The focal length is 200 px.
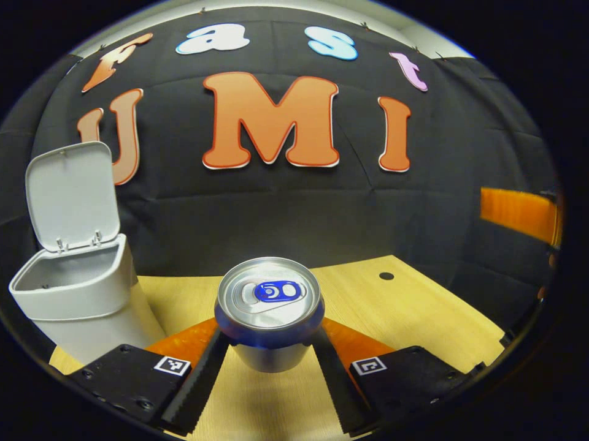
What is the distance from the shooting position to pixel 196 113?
40.6 cm

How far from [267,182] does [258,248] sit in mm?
243

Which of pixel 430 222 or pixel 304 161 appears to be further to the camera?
pixel 430 222

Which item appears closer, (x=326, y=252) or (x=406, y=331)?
(x=406, y=331)

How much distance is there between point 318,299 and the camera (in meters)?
0.096

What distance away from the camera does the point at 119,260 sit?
17.3 centimetres

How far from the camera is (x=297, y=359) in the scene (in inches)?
4.38

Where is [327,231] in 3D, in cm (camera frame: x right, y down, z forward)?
(11.2, 4.0, 65.0)

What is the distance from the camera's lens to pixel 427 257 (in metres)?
0.817

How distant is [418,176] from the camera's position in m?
0.628

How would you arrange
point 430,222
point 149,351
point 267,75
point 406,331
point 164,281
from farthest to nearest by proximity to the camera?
point 430,222 → point 164,281 → point 267,75 → point 406,331 → point 149,351

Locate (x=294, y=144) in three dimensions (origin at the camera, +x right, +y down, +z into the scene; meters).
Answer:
(0.004, -0.234, 0.501)

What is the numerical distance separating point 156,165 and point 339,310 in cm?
68.3

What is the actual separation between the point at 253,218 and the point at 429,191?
716 mm

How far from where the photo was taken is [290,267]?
4.33 inches

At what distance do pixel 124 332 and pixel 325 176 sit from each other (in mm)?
623

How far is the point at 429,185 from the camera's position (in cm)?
66.5
